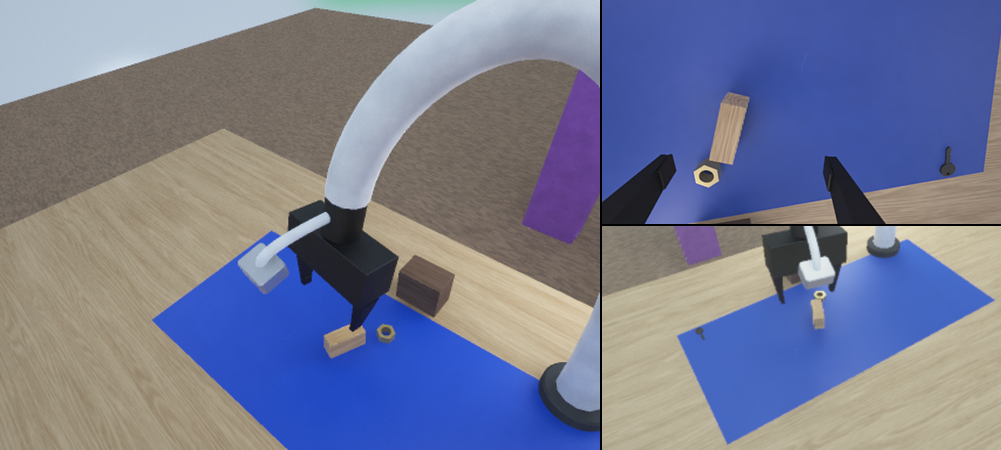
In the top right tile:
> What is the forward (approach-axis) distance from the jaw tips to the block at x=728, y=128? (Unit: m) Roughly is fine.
0.05
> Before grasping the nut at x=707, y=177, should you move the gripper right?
Nope.
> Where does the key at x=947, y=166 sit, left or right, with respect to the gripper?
right
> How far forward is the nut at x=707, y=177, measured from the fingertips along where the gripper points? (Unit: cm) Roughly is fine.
7
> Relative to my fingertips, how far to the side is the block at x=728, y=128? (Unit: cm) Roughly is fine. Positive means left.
+3
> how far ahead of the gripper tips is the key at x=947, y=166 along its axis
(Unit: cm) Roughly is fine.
9
